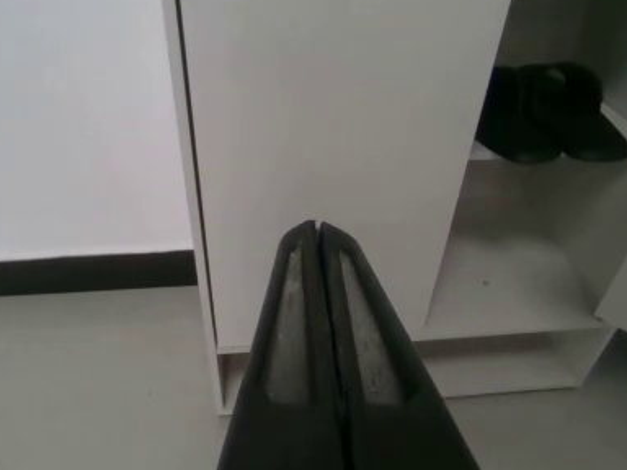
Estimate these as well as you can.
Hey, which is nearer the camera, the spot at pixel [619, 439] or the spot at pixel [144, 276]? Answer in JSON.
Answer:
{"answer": "spot at pixel [619, 439]"}
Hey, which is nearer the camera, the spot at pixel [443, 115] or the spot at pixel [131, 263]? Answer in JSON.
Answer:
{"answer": "spot at pixel [443, 115]"}
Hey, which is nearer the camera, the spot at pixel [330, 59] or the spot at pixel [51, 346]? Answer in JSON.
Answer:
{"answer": "spot at pixel [330, 59]"}
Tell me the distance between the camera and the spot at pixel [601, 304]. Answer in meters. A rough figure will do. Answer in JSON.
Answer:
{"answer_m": 0.61}
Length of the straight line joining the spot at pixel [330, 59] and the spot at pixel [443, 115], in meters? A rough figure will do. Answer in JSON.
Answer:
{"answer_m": 0.10}
